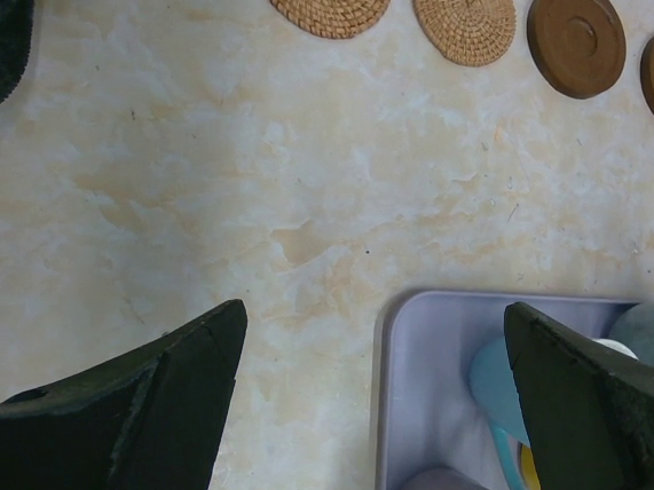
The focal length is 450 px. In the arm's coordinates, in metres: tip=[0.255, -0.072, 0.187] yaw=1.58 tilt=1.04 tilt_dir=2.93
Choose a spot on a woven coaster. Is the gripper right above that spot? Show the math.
Woven coaster: at (466, 17)
Going straight down, the gripper lands at: (293, 313)
Gap right in the picture ~ 0.137 m
Gap up in the picture ~ 0.245 m
Picture right, in the arm's axes = (cos(yaw), sin(yaw)) = (cos(1.58), sin(1.58)) = (-0.009, 1.000)
Picture up, in the arm's axes = (-sin(yaw), cos(yaw)) = (-1.000, -0.009)
Move = gap right * picture right + gap up * picture up = 0.137 * (-0.009, 1.000) + 0.245 * (-1.000, -0.009) = (-0.246, 0.135) m
Goal = tip + move = (0.255, -0.072) + (-0.246, 0.135) = (0.009, 0.063) m
Length of the move = sqrt((-0.246)**2 + 0.135**2) = 0.281 m
Lined up (within 0.02 m)? 0.281 >= 0.02, so no
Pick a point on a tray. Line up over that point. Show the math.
Tray: at (431, 424)
Going straight down, the gripper lands at: (293, 313)
Gap right in the picture ~ 0.107 m
Gap up in the picture ~ -0.084 m
Picture right, in the arm's axes = (cos(yaw), sin(yaw)) = (cos(1.58), sin(1.58)) = (-0.009, 1.000)
Picture up, in the arm's axes = (-sin(yaw), cos(yaw)) = (-1.000, -0.009)
Move = gap right * picture right + gap up * picture up = 0.107 * (-0.009, 1.000) + (-0.084) * (-1.000, -0.009) = (0.083, 0.108) m
Goal = tip + move = (0.255, -0.072) + (0.083, 0.108) = (0.338, 0.036) m
Length of the move = sqrt(0.083**2 + 0.108**2) = 0.136 m
Lined up already (within 0.02 m)? 0.136 >= 0.02, so no
